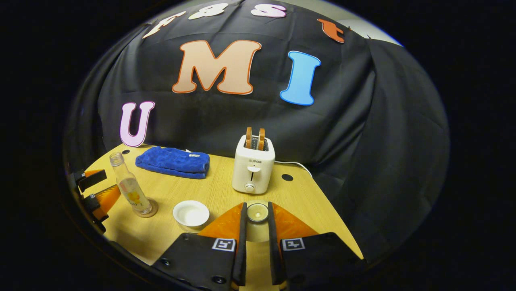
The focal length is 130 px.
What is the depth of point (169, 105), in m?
0.492
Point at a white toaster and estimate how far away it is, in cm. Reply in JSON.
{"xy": [253, 160], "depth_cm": 37.3}
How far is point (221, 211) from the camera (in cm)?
32.9
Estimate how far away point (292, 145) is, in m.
0.614
